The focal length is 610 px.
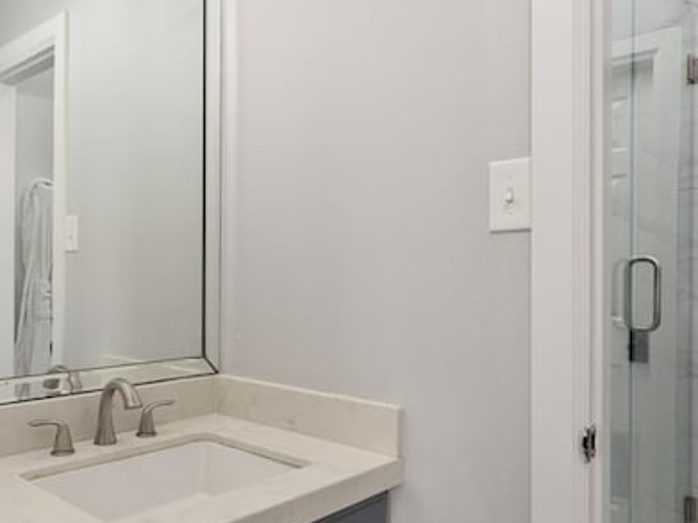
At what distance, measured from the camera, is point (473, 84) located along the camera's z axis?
1128mm

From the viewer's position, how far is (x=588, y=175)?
1020 mm

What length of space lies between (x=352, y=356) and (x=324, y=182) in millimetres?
379

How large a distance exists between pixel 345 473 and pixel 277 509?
0.65 ft

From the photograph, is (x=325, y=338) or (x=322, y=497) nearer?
(x=322, y=497)

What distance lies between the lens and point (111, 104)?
1.37 meters

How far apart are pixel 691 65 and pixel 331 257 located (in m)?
1.65

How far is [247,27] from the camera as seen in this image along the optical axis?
4.92 feet

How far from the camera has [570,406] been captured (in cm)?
100

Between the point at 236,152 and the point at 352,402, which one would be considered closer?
the point at 352,402

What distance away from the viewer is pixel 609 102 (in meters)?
1.10

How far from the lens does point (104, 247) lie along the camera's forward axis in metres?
1.35

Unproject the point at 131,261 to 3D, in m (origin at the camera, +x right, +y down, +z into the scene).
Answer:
(-0.52, 0.00, 1.41)

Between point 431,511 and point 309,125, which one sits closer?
point 431,511

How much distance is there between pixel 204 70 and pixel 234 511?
44.1 inches

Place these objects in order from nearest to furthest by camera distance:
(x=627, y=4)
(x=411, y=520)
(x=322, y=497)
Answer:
(x=322, y=497), (x=411, y=520), (x=627, y=4)

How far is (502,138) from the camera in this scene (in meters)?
1.09

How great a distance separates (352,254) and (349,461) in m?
0.42

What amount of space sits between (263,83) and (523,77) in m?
0.64

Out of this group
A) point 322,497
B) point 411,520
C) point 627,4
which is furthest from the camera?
point 627,4

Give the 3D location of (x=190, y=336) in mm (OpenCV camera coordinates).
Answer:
(-403, 189, 1494)

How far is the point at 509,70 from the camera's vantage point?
1.09 meters

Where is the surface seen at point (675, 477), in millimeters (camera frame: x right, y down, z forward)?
(1038, 696, 2055)
